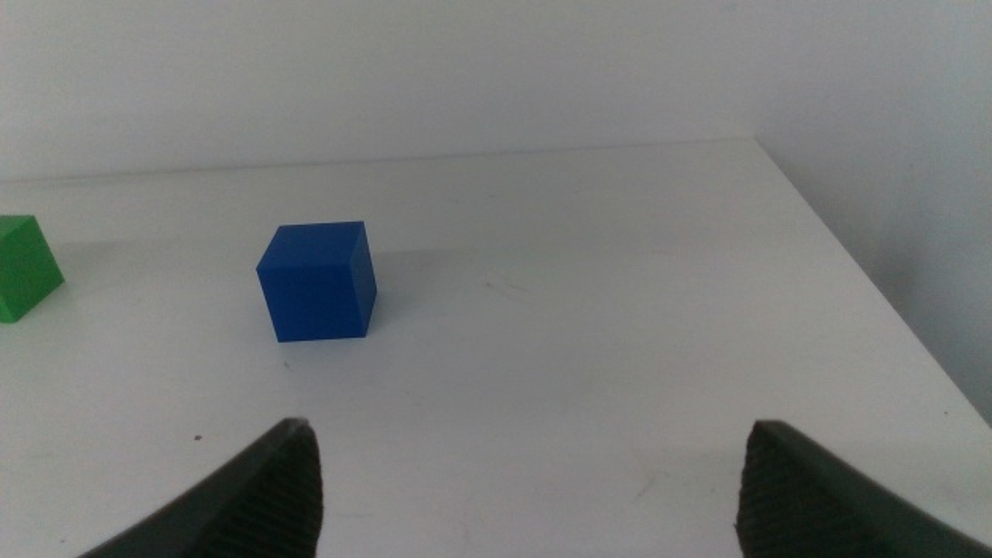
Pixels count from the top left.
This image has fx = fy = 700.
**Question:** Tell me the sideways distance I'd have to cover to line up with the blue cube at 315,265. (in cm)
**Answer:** Left: 11 cm.

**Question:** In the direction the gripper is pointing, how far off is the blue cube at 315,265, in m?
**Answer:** 0.26 m.

